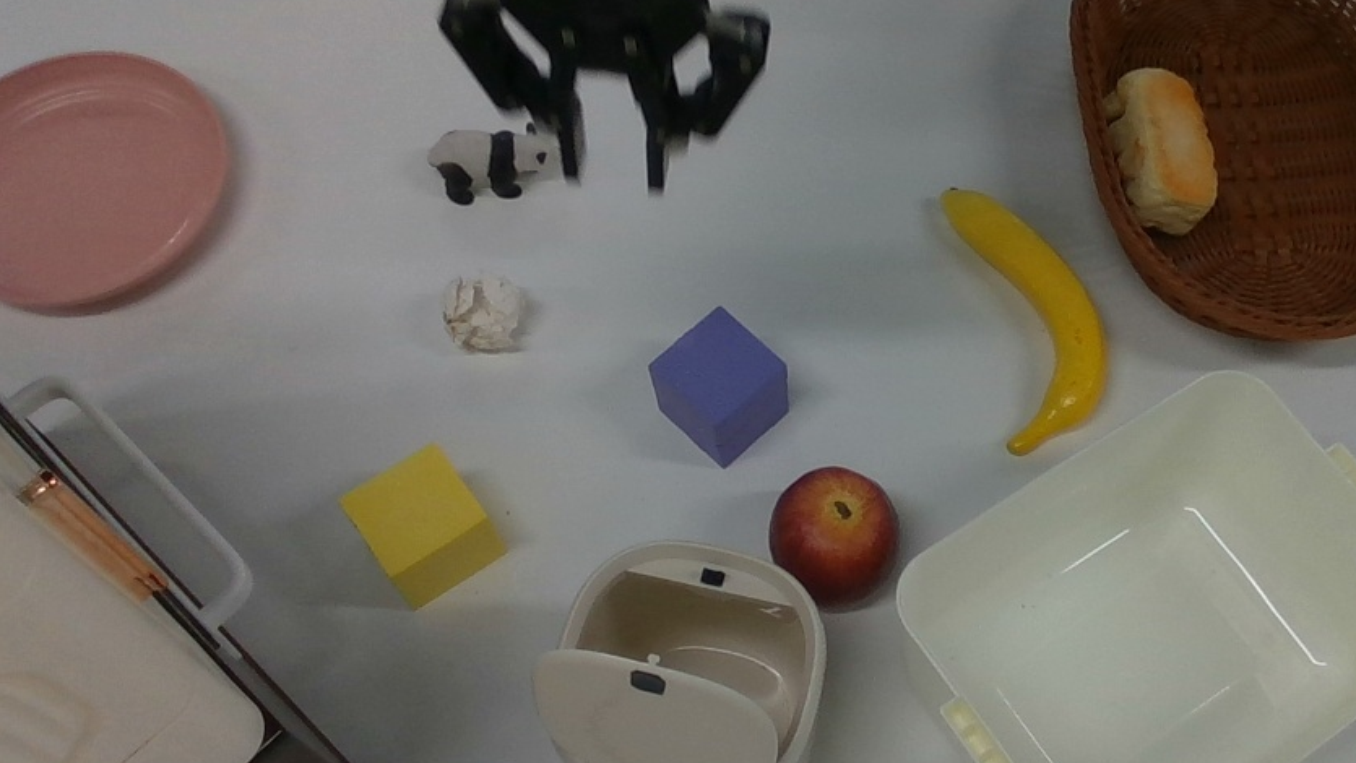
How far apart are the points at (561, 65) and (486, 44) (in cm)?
3.3
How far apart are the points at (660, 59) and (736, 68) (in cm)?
3.2
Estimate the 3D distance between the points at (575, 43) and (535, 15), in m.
0.020
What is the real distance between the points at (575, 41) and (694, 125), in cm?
6.8
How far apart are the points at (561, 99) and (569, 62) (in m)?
0.031
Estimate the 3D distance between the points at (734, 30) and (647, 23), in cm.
3.6
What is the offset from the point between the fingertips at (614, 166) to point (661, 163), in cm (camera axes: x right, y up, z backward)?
2.4, -0.2, 1.6
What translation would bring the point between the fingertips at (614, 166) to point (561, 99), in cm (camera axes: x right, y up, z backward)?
-1.4, 1.9, 5.4
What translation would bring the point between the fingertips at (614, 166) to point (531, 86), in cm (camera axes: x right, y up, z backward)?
-2.8, 2.6, 4.9
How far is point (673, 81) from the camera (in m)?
0.643
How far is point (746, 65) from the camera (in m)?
0.602
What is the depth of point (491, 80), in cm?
62.4
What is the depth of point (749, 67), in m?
0.604
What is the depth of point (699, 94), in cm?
64.1
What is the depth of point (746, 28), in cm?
60.3
